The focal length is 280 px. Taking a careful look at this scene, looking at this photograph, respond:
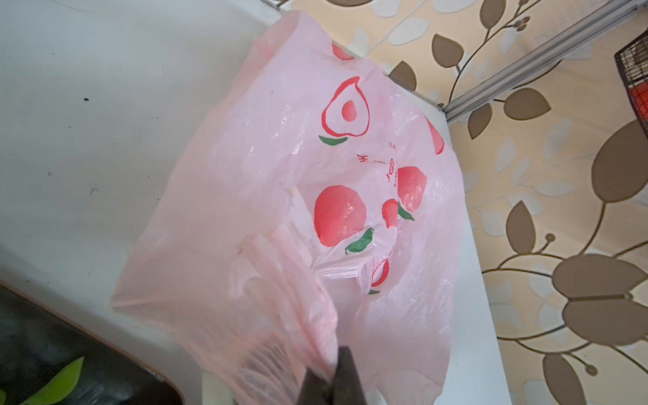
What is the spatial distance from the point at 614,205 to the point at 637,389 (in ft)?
0.955

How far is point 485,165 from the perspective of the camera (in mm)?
684

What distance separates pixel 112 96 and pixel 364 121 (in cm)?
24.0

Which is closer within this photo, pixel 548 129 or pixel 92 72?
pixel 92 72

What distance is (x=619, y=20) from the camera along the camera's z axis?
505mm

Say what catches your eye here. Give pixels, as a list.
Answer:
- pink plastic bag (302, 193)

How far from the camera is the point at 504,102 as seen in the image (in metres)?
0.666

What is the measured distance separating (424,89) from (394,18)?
22.2 centimetres

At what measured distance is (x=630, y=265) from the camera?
464 millimetres

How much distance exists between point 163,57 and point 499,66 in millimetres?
680

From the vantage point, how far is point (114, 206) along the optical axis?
245mm

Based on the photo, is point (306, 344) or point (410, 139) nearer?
point (306, 344)

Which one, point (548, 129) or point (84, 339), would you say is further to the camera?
point (548, 129)

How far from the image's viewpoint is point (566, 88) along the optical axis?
57.0 centimetres

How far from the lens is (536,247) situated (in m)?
0.580

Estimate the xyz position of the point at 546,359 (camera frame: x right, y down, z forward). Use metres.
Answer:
(0.452, 0.297, 0.542)

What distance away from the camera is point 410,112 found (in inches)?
12.56

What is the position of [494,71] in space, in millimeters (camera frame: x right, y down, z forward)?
(408, -292, 649)
